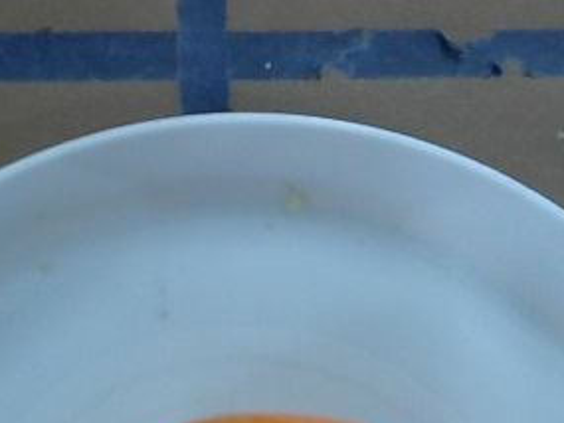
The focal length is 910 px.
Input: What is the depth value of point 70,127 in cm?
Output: 17.0 cm
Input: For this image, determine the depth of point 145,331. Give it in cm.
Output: 16.5 cm
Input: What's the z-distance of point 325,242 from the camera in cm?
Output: 16.9 cm
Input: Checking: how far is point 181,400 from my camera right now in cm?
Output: 16.6 cm
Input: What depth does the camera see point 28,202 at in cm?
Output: 15.3 cm
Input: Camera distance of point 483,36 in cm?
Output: 18.4 cm
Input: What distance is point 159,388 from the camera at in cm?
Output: 16.5 cm
